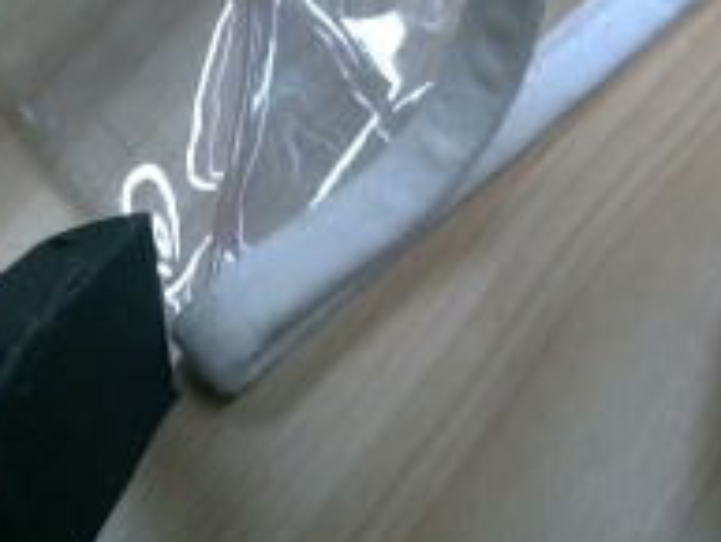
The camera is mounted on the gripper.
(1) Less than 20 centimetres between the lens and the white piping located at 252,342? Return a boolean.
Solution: true
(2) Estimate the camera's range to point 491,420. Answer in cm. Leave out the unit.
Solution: 10
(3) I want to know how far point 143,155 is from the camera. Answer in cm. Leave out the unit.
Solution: 12
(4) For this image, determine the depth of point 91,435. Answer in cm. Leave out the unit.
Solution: 8
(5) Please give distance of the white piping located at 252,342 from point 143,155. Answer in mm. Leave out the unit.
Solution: 33
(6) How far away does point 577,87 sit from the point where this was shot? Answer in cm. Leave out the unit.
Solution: 12
